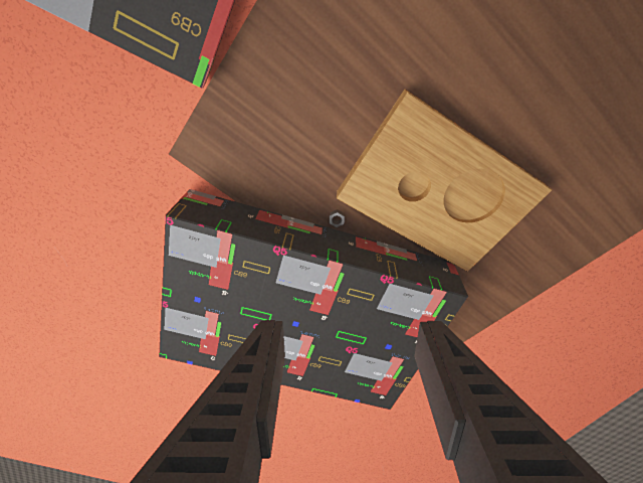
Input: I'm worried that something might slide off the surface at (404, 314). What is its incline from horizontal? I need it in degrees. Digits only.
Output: 0
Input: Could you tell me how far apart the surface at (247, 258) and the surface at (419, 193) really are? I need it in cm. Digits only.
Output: 11
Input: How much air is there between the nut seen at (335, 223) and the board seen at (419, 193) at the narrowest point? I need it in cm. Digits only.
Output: 1
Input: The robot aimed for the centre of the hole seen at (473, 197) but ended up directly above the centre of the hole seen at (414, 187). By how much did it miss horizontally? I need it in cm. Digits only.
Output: 4
